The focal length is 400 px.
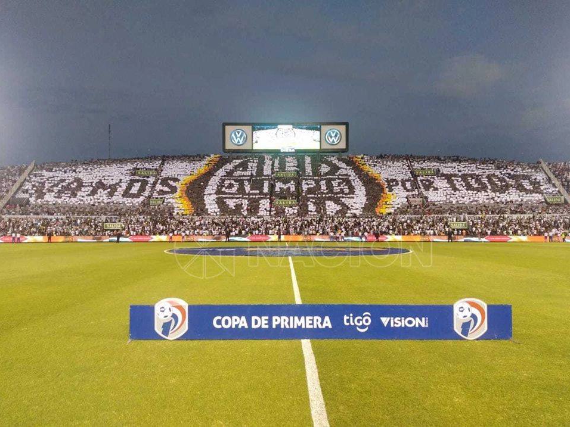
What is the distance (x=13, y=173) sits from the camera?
69066mm

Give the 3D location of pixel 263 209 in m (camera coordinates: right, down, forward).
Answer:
(-3.05, -0.52, 57.94)

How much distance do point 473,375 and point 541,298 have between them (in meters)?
7.87

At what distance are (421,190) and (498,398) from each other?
198 ft

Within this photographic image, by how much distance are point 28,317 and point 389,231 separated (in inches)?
1657

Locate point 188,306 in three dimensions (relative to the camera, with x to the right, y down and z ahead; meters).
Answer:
(-1.95, 1.88, 8.11)

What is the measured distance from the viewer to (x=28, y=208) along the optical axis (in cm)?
5816

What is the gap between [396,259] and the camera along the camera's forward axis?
2437cm

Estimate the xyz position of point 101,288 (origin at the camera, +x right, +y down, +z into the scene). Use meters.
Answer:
(-6.63, 2.71, 14.45)

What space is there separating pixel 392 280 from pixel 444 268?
18.4ft

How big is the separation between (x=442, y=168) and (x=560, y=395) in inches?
2724

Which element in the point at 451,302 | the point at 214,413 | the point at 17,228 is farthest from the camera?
the point at 17,228

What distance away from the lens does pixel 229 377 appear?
258 inches

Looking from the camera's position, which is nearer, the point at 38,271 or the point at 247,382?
the point at 247,382

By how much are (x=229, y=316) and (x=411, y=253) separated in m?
22.9

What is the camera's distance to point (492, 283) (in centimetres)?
1552

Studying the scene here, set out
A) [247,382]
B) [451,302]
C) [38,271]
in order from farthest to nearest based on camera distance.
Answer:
1. [38,271]
2. [451,302]
3. [247,382]

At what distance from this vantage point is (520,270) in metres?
19.6

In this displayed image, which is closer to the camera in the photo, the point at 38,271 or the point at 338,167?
the point at 38,271

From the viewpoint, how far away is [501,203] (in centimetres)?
5728

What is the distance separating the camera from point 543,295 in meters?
13.2

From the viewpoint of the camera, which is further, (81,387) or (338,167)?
(338,167)

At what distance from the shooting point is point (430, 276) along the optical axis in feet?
56.7
